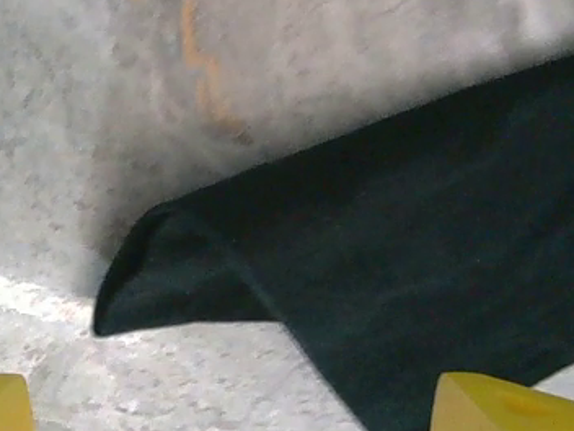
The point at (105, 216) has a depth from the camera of 12 cm.
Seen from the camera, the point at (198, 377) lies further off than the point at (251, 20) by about 3 cm.
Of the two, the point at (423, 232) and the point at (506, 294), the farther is the point at (506, 294).
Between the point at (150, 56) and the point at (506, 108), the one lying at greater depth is the point at (506, 108).
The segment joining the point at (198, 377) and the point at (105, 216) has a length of 5 cm.
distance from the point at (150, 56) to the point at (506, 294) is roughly 13 cm
